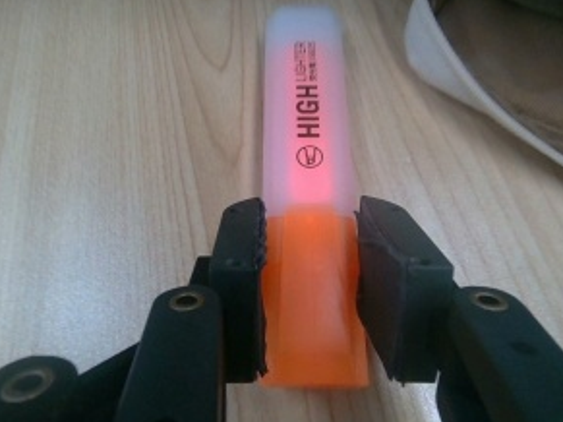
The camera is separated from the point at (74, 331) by 4.4 inches.
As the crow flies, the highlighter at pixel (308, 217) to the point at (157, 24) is 4.6 inches.
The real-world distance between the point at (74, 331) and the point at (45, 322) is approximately 0.4 inches.
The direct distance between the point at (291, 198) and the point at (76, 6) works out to 5.4 inches.
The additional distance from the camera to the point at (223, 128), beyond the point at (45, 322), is 0.9 inches.
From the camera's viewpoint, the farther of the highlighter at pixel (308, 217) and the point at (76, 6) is the point at (76, 6).
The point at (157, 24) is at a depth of 6.3 inches.
